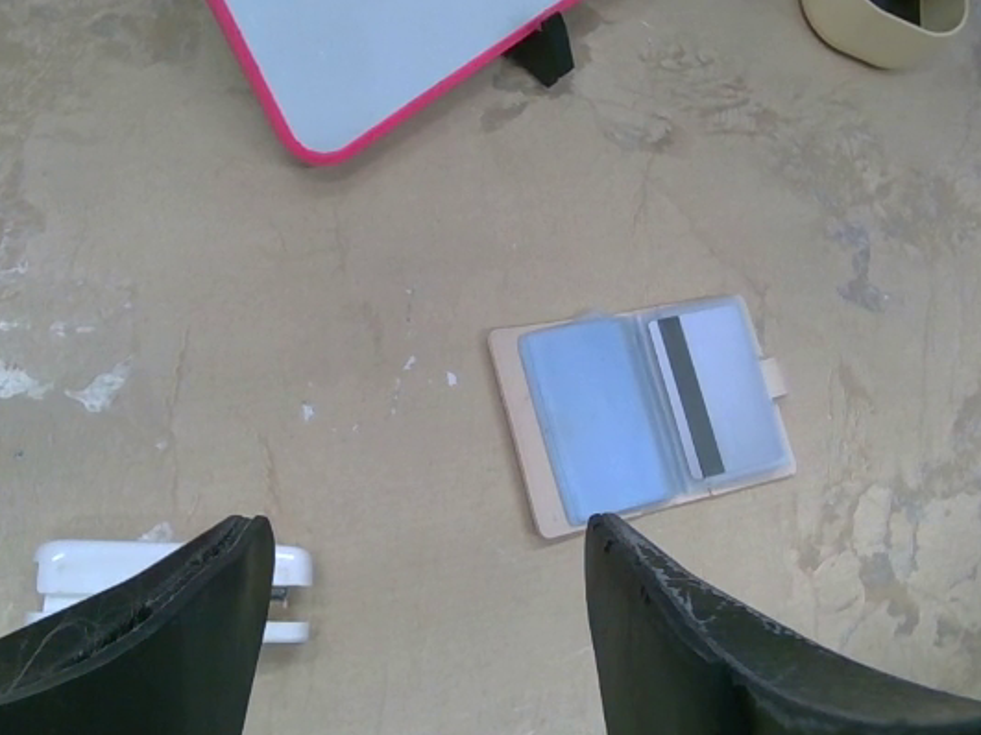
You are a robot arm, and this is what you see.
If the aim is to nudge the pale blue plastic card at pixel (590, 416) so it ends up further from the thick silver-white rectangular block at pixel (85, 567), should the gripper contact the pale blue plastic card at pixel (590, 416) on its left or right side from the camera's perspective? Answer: left
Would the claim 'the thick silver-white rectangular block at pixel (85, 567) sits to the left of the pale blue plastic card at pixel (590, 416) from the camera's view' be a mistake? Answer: no
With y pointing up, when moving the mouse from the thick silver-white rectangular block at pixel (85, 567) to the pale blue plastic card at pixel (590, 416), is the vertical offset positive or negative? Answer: positive
